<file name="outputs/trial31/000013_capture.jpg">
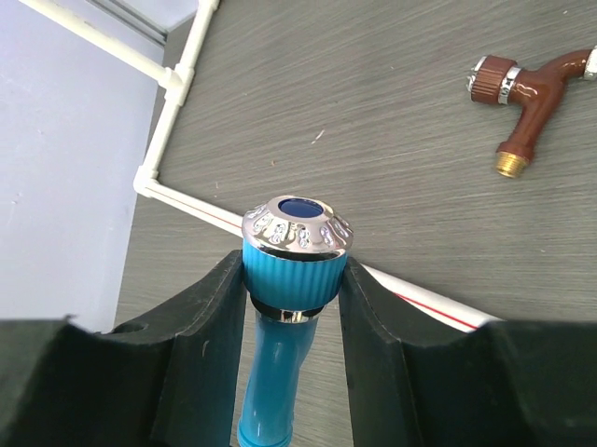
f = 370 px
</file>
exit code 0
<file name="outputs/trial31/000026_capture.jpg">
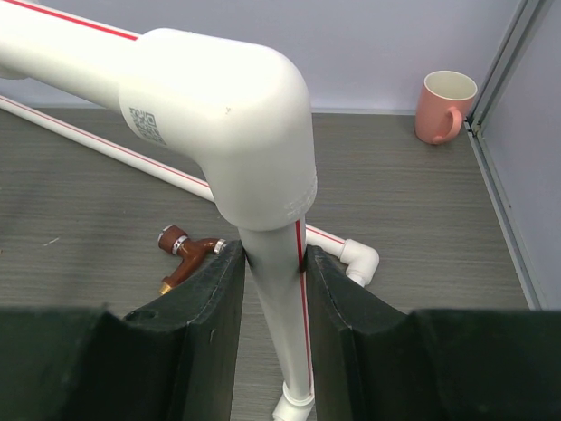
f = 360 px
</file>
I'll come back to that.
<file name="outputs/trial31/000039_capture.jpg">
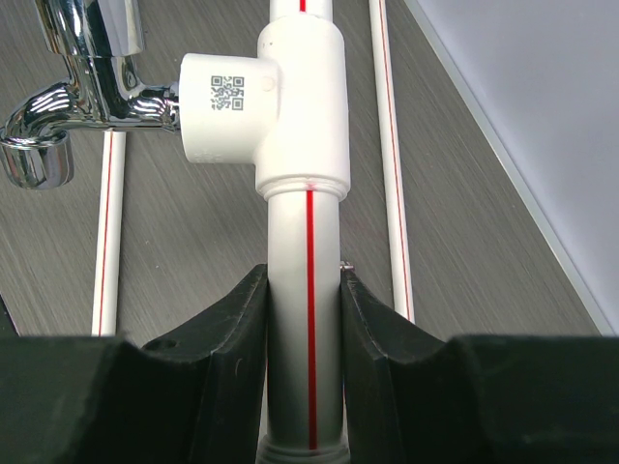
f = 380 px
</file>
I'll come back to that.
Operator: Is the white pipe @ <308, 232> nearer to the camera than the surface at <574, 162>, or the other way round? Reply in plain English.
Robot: The white pipe @ <308, 232> is the nearer one.
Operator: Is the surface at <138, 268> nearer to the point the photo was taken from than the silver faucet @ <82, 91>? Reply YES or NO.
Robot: NO
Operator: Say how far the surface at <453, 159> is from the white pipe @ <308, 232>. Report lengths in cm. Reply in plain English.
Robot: Around 52.6 cm, point to point.
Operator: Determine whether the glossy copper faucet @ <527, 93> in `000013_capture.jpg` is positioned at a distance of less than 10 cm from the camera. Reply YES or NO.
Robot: NO
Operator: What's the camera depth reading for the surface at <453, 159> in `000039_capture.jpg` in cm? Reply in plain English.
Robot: It's roughly 58.6 cm from the lens.
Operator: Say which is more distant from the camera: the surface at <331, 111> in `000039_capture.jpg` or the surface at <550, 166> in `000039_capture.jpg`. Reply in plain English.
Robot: The surface at <550, 166> in `000039_capture.jpg`.
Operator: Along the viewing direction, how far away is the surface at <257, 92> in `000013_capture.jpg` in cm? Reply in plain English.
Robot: Looks like 53.3 cm.
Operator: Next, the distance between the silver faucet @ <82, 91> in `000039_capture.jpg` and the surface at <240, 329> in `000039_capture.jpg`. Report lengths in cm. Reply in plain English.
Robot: Around 9.3 cm.
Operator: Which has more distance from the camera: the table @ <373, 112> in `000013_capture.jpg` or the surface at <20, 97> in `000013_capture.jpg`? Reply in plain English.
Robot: Farther: the surface at <20, 97> in `000013_capture.jpg`
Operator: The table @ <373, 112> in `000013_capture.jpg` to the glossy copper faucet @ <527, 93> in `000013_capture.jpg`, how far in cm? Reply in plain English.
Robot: The distance is about 15.3 cm.
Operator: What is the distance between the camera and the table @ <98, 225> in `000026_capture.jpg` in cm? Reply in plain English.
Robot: Close to 54.6 cm.
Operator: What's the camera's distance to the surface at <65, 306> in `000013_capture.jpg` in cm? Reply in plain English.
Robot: It's 66.2 cm away.
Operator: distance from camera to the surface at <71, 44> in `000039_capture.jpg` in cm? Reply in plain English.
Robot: The depth is 11.0 cm.
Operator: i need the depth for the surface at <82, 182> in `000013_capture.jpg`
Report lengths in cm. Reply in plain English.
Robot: The depth is 69.1 cm.
